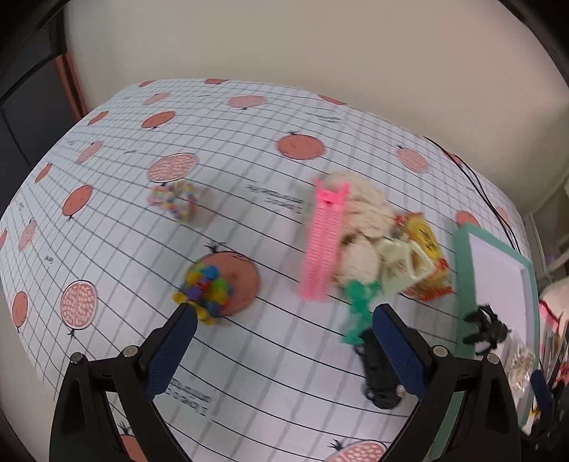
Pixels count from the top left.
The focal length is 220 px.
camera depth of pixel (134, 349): 62 millimetres
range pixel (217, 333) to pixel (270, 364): 50 millimetres
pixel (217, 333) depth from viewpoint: 166 millimetres
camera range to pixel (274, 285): 191 millimetres
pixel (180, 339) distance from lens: 84 millimetres
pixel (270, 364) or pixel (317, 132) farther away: pixel (317, 132)
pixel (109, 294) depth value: 168 millimetres
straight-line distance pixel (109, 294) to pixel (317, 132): 355 millimetres
